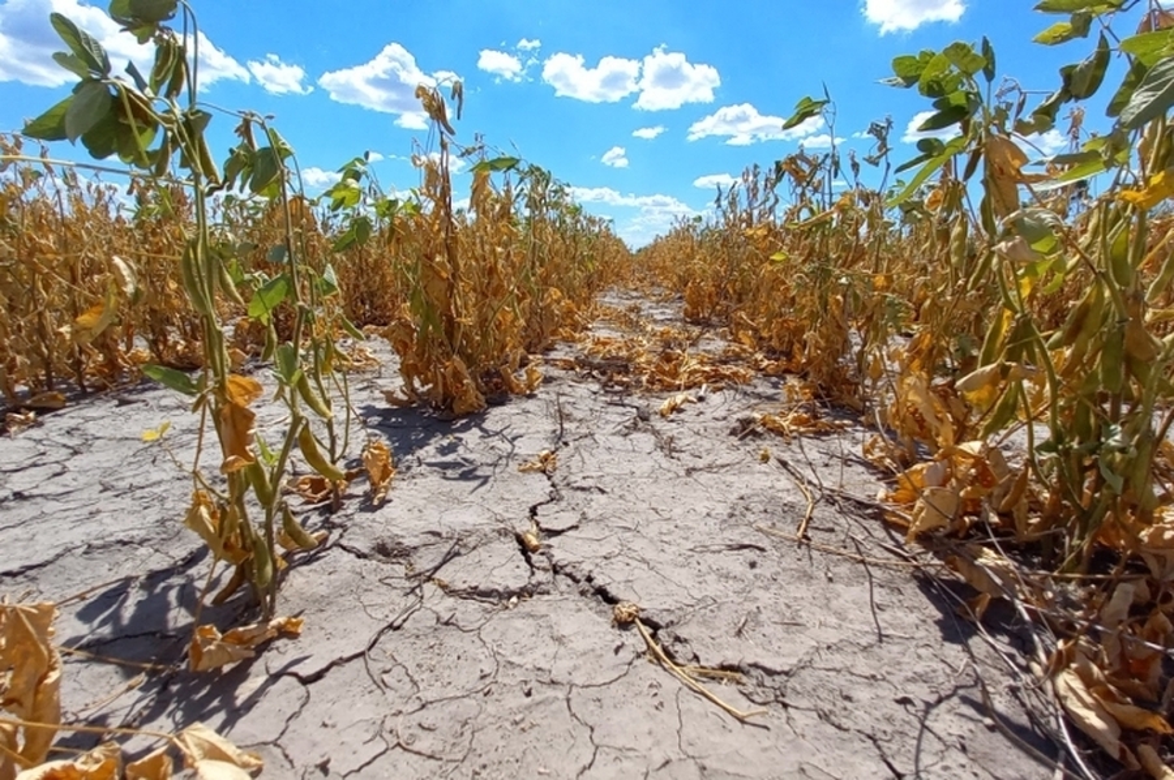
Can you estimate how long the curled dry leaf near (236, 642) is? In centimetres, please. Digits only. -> 7.5
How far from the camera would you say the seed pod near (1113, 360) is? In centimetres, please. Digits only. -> 43.3
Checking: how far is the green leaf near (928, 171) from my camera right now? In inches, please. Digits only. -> 16.0
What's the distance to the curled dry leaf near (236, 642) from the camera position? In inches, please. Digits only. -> 18.2
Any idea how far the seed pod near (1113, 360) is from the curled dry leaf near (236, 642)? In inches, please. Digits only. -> 23.1
